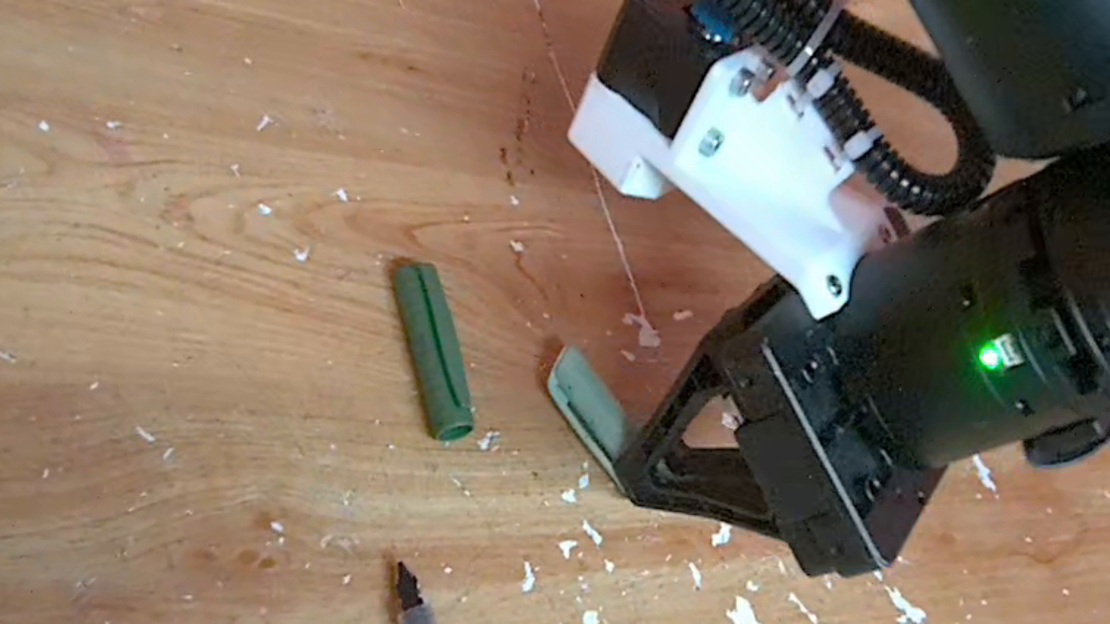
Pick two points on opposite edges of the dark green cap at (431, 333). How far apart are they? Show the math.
Real span ~ 5.7 cm
Endpoints: (414, 262), (456, 438)
Span in the image = sqrt((456 - 414)**2 + (438 - 262)**2) = 181 px
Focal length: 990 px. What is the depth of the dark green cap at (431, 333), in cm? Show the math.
Distance from the camera = focal length * real span / span in the image = 990 * 5.7 / 181 = 31.2 cm
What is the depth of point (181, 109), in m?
0.317
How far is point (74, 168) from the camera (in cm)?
29.2
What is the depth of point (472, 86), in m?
0.384
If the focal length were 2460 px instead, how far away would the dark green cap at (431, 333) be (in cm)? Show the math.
Distance from the camera = focal length * real span / span in the image = 2460 * 5.7 / 181 = 77.5 cm
